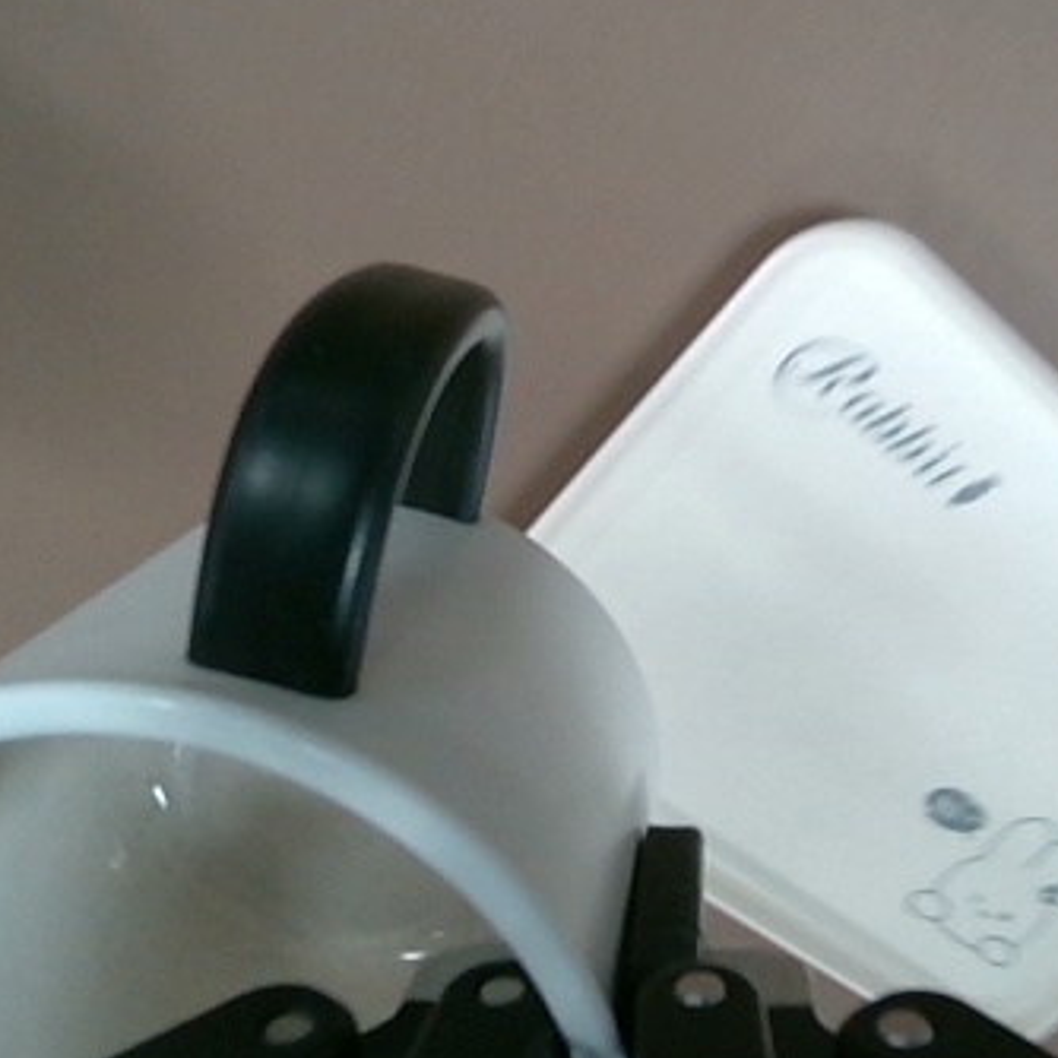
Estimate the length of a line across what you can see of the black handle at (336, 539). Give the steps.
Actual size ≈ 4.2 cm
Opposite edges: (296, 692), (410, 266)
Apparent size = √((410 - 296)² + (692 - 266)²) = 441 px
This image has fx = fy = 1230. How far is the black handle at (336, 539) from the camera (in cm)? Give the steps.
Distance from the camera = focal length × actual size / apparent size = 1230 × 4.2 / 441 = 11.7 cm
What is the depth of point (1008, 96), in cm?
37.2
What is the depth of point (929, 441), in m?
0.41
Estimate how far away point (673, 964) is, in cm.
12.3
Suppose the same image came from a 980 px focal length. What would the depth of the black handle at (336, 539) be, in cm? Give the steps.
Distance from the camera = focal length × actual size / apparent size = 980 × 4.2 / 441 = 9.3 cm
